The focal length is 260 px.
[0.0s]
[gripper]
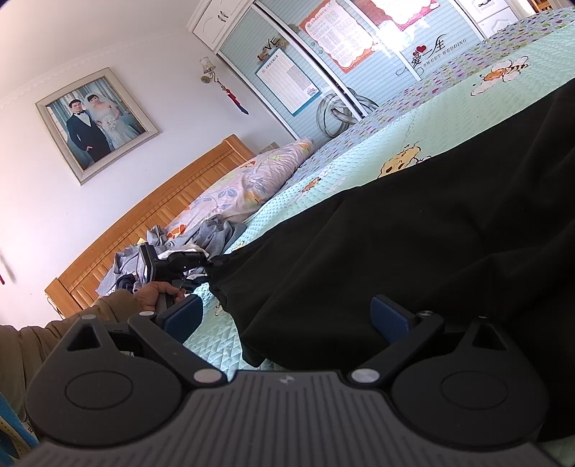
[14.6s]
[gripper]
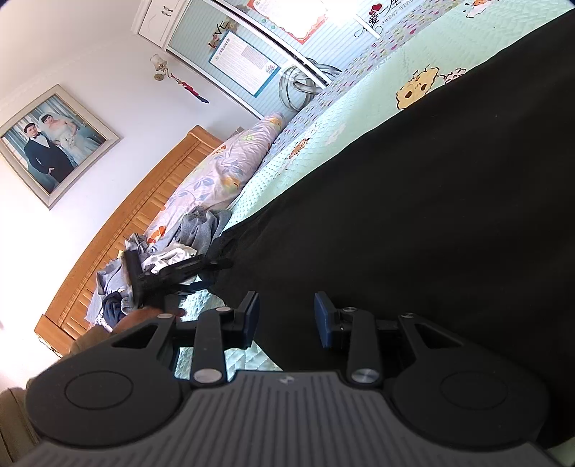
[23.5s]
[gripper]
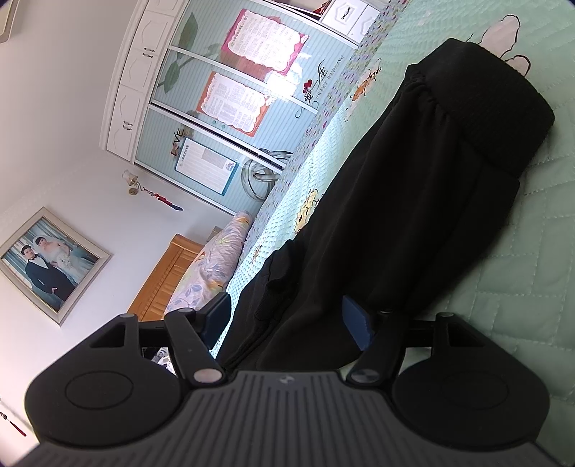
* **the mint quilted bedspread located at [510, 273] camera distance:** 0.08 m
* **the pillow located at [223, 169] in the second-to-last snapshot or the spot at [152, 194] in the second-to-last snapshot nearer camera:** the pillow located at [223, 169] in the second-to-last snapshot
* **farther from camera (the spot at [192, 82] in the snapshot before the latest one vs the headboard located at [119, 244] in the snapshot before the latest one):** the spot at [192, 82] in the snapshot before the latest one
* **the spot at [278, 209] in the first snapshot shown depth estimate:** 0.85 m
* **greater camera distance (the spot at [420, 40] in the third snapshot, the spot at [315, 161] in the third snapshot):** the spot at [315, 161] in the third snapshot
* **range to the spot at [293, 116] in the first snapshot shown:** 2.57 m
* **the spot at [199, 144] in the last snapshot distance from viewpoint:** 2.51 m
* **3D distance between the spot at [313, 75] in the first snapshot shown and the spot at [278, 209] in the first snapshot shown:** 1.94 m
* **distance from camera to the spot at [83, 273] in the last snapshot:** 1.62 m
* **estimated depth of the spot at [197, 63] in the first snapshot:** 2.25 m
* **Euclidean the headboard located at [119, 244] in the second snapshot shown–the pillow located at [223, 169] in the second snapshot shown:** 0.75 m
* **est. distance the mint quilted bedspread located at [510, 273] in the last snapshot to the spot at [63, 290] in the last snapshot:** 2.23 m
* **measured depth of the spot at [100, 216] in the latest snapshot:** 2.04 m
